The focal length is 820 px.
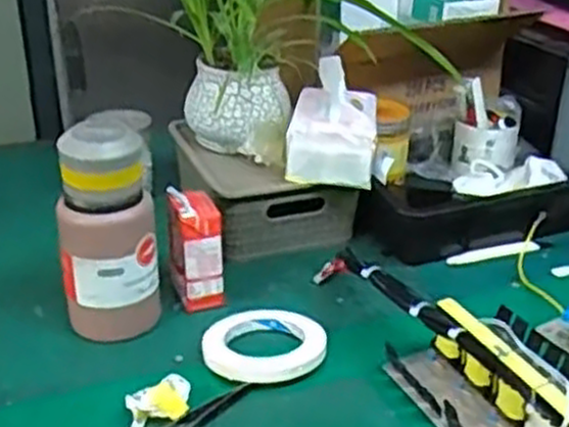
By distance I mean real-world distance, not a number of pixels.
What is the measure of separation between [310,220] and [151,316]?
222 mm

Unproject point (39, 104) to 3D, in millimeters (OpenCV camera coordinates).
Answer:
(-369, -164, 1237)

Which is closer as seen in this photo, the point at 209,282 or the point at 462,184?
the point at 209,282

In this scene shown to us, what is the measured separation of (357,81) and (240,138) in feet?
0.70

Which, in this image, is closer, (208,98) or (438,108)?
(208,98)

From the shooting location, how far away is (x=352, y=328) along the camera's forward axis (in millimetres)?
797

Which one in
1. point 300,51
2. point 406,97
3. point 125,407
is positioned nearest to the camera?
point 125,407

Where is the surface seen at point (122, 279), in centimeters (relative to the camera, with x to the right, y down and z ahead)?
(-14.9, 6.0, 75.2)

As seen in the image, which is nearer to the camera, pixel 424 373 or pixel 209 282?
pixel 424 373

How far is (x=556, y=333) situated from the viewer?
78.0 centimetres

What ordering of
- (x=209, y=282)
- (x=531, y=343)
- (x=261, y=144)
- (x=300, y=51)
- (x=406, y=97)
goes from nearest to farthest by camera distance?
(x=531, y=343) < (x=209, y=282) < (x=261, y=144) < (x=300, y=51) < (x=406, y=97)

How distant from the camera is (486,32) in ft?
3.74

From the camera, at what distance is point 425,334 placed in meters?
0.78

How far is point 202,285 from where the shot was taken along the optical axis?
82.6 centimetres

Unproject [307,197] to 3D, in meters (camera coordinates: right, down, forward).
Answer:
(0.026, -0.018, 0.916)

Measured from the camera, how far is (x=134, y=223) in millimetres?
755

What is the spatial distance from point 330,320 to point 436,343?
114 millimetres

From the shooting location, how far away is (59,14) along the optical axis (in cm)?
224.8

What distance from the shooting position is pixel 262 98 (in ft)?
3.12

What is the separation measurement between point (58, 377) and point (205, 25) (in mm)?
433

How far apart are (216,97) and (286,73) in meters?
0.12

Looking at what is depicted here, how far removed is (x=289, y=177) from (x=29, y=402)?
35.5 centimetres

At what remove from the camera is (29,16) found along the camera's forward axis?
1.19 m
